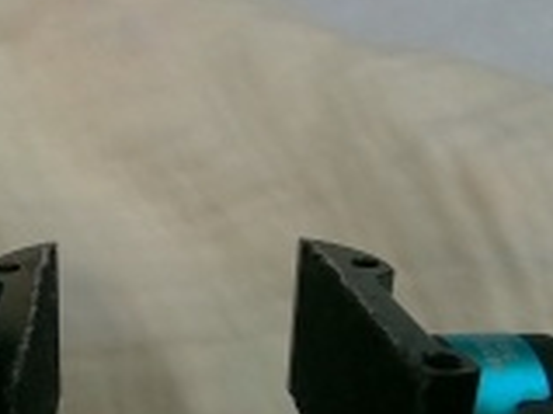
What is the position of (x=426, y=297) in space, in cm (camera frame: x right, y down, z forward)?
(2.6, 1.7, 14.7)

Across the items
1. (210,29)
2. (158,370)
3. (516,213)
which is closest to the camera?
(158,370)

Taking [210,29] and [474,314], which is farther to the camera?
[210,29]

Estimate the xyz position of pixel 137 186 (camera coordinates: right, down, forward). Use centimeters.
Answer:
(-2.9, -0.5, 15.8)

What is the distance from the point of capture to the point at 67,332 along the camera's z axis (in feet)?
0.461

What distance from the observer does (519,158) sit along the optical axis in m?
0.165

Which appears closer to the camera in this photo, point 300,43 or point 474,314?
point 474,314

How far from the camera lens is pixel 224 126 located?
0.168 meters

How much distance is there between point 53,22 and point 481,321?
0.368 feet

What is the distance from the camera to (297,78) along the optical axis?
0.177m

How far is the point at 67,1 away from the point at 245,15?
0.042 meters

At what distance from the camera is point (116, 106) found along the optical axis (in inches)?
6.52

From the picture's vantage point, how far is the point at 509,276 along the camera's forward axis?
150mm

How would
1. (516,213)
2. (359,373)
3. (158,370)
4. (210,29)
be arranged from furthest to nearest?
(210,29), (516,213), (158,370), (359,373)

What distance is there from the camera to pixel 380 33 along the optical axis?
0.185 metres

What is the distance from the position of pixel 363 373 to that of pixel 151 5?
12.6 centimetres

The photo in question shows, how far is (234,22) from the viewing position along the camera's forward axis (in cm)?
18.5

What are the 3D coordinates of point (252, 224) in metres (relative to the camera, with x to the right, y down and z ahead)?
(-0.005, 0.004, 0.155)

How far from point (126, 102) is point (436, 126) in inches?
2.56

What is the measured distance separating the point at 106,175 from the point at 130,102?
0.062 ft

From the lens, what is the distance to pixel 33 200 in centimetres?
15.1

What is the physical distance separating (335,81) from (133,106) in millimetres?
45
